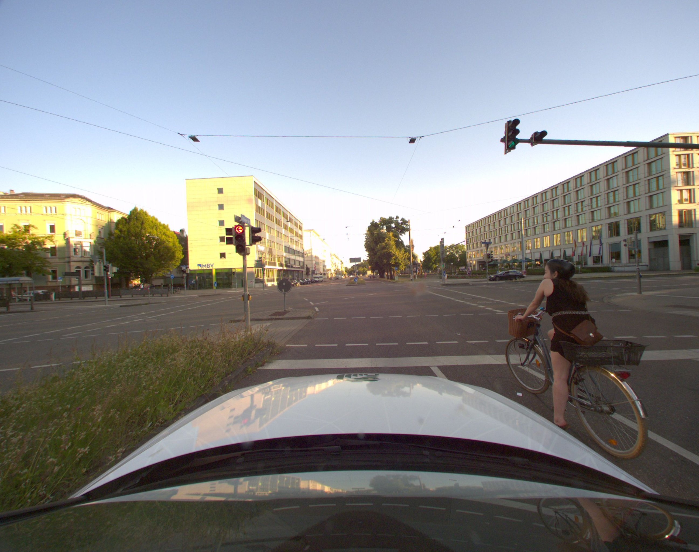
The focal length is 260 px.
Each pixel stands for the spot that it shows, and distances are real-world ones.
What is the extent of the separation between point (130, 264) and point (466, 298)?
52935 millimetres

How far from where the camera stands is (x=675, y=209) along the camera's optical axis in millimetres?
43710

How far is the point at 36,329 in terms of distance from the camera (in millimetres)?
11555

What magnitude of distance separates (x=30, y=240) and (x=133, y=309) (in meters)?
40.2

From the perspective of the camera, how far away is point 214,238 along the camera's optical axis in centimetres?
5357

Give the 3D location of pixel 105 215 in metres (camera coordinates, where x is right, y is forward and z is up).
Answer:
(-48.01, 50.43, 11.16)

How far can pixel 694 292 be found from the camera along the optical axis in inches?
534

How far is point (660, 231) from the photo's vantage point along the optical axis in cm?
4562

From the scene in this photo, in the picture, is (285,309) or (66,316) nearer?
(285,309)

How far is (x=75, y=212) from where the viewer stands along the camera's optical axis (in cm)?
4507

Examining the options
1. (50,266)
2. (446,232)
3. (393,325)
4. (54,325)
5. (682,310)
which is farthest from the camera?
(50,266)

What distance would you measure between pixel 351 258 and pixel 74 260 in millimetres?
46497

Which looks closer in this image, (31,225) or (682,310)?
(682,310)

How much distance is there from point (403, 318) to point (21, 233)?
59773mm

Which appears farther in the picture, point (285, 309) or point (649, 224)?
point (649, 224)

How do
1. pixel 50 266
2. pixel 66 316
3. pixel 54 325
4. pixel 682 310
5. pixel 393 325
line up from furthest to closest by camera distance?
1. pixel 50 266
2. pixel 66 316
3. pixel 54 325
4. pixel 682 310
5. pixel 393 325

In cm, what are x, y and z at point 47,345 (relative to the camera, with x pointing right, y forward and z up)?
(-924, 788, -212)

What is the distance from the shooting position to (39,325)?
1265 cm

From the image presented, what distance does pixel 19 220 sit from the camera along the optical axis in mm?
42711

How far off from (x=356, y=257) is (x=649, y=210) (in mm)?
53565

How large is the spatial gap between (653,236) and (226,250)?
80.1 m

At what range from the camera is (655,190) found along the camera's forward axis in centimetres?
4602

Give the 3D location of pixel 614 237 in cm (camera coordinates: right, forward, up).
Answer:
(5353, 5376, 746)
